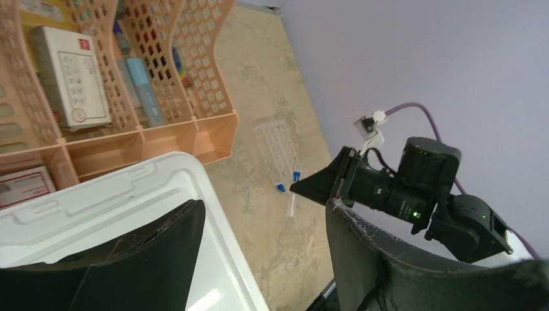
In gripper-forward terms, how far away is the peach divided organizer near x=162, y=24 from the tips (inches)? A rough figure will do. About 12 inches along the axis.
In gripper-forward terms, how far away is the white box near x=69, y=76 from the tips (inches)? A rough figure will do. About 8 inches along the axis.
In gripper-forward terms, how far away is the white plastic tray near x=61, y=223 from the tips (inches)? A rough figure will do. About 1 inch along the axis.
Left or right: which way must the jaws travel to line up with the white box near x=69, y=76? Should be left.
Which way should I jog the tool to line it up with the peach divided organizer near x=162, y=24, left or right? Going by the photo, left.
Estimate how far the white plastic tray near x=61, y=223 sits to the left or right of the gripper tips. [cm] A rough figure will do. Roughly 16 centimetres to the left.
